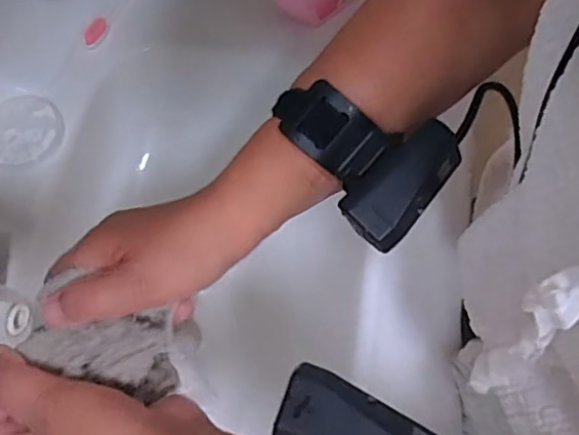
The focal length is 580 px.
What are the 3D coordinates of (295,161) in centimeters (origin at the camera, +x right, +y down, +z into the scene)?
(0.3, -3.0, 30.8)

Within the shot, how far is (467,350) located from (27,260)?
0.35m

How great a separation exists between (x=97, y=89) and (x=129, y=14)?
0.09m

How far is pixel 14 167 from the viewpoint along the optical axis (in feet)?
1.62

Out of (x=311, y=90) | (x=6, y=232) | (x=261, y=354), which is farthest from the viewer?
(x=261, y=354)

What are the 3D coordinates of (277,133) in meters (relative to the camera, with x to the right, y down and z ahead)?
(-0.007, -0.045, 0.310)

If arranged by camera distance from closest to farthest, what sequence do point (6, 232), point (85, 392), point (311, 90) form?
point (85, 392) < point (311, 90) < point (6, 232)

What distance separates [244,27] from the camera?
57.4cm

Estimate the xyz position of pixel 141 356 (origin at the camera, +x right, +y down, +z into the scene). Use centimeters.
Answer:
(-7.6, 7.0, 30.0)

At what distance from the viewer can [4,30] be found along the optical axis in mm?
506

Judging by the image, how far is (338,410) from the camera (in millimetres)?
244

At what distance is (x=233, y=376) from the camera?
525mm

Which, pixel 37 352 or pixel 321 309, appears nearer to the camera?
pixel 37 352

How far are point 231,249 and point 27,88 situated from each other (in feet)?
1.08

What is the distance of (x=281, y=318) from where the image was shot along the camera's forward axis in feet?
1.75

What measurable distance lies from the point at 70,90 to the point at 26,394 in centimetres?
34.7

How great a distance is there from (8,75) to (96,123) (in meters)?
0.09

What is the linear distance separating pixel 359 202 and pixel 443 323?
0.16 meters

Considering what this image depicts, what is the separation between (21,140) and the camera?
0.50 metres

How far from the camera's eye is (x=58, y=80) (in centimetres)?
53.4

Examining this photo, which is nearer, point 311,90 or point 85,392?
point 85,392

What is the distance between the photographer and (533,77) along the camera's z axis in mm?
254

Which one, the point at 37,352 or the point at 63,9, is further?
the point at 63,9
